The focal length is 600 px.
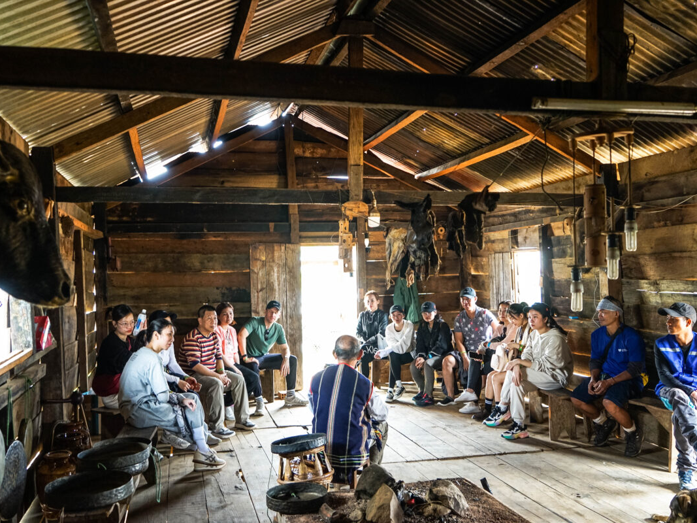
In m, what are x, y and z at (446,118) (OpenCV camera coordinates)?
(1.19, -1.74, 7.28)

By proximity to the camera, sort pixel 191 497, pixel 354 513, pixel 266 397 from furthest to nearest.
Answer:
pixel 266 397 > pixel 191 497 > pixel 354 513

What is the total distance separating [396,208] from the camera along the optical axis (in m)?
10.2

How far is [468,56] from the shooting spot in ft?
19.3

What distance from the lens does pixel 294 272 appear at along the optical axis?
9506 mm

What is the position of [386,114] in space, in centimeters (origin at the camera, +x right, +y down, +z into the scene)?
(49, -191, 776)

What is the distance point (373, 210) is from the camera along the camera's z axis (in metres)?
6.49

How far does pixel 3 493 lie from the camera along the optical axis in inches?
151

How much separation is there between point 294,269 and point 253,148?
2046mm

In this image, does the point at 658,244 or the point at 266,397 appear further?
the point at 266,397

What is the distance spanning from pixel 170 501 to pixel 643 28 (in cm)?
516

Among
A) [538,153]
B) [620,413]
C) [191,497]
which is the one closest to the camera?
[191,497]

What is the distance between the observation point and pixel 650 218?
627cm

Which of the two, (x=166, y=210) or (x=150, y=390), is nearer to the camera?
(x=150, y=390)

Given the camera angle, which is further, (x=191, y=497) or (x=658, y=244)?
(x=658, y=244)

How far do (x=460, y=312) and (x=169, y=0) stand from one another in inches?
238

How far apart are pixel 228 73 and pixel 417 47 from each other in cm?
389

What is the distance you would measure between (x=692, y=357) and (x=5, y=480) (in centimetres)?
541

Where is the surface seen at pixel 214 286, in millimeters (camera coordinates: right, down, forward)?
(-2069, 378, 9239)

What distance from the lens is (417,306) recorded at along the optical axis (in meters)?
9.18

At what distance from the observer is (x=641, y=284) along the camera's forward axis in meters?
6.35

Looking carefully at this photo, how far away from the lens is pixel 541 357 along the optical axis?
657 centimetres

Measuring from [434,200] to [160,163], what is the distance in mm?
4296
